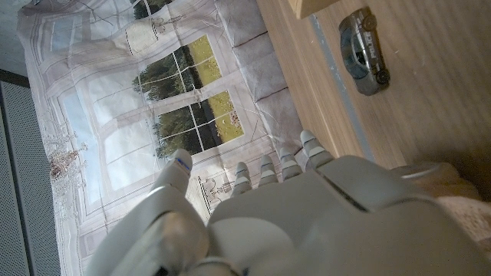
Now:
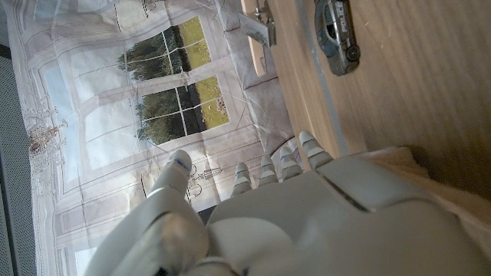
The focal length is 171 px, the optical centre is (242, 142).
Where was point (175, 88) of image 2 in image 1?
[189, 105]
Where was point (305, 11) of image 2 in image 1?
[323, 32]
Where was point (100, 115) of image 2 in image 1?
[120, 137]
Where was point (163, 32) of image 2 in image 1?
[173, 52]
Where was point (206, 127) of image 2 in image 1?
[222, 141]
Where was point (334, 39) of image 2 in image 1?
[363, 64]
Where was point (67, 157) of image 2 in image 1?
[89, 179]
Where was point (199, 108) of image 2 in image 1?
[214, 123]
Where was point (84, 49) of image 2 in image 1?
[100, 75]
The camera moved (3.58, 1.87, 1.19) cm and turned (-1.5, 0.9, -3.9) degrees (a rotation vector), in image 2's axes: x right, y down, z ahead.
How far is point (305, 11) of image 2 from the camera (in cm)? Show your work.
Same point in image 1: (323, 32)
Lens distortion: small, but non-square pixels can throw off triangulation
Estimated depth ≈ 22.2 cm
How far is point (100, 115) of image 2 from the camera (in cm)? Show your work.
Same point in image 1: (120, 137)
Lens distortion: small
With the camera's turn undone = (120, 137) rotated by (1.5, -0.9, 3.9) degrees = (116, 124)
Disparity in x = 116 − 100 = 16 px
Pixels from centre = 116 − 242 = -126 px
Depth = (focal length × move right − pixels from centre × move ahead) / disparity = (171 × 3.58 − (-126) × 1.19) / 16 = (612.18 − (-149.94)) / 16 = 762.12 / 16 = 47.6 cm
